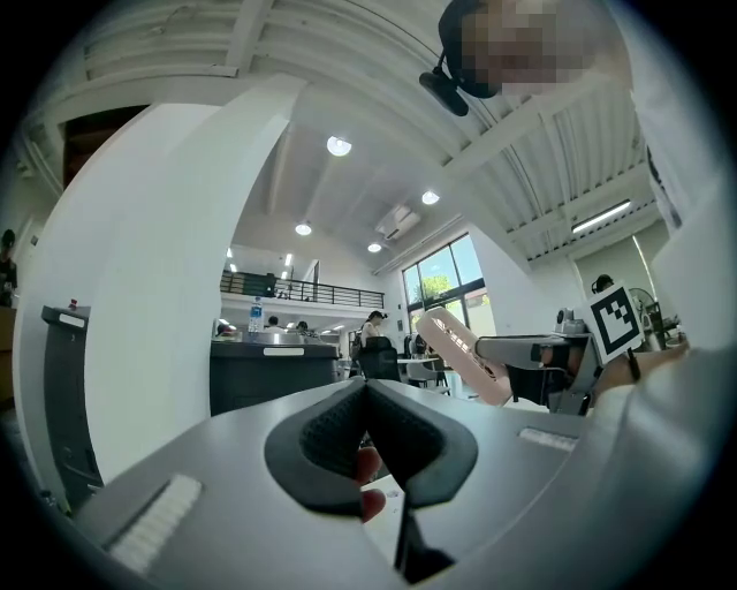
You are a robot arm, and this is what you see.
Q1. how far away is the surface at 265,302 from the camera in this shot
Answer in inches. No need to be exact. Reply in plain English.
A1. The range from the camera to the surface at 265,302 is 199 in.

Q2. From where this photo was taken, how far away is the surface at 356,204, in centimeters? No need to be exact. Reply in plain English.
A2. Seen from the camera, the surface at 356,204 lies at a depth of 515 cm.

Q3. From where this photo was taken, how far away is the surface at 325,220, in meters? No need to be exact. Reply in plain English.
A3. The camera is separated from the surface at 325,220 by 5.76 m.

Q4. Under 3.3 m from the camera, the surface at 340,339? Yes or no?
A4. no

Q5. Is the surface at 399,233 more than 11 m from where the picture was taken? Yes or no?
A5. no

